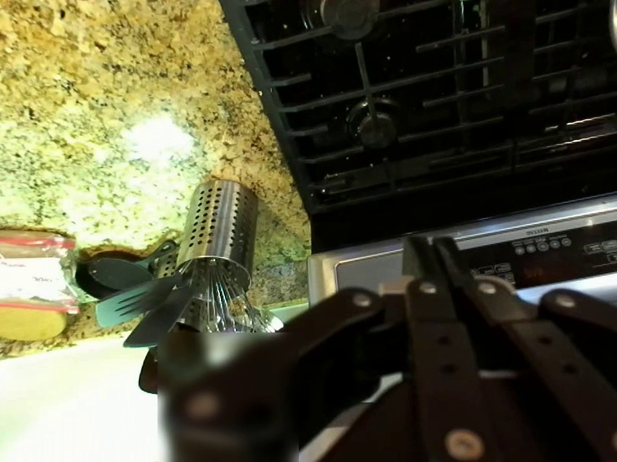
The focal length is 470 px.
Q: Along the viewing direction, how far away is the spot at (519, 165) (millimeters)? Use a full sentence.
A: The distance between the lens and the spot at (519, 165) is 800 mm.
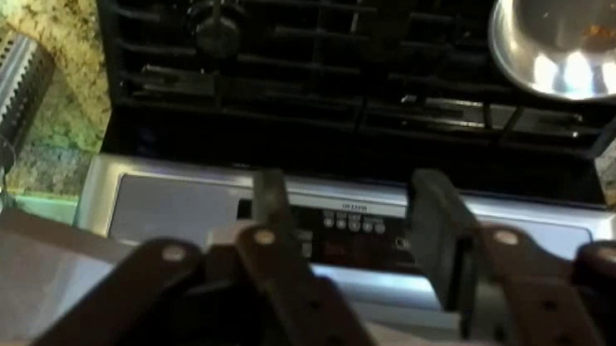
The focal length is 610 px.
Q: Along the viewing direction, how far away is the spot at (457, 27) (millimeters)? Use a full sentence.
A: The distance between the lens and the spot at (457, 27) is 800 mm.
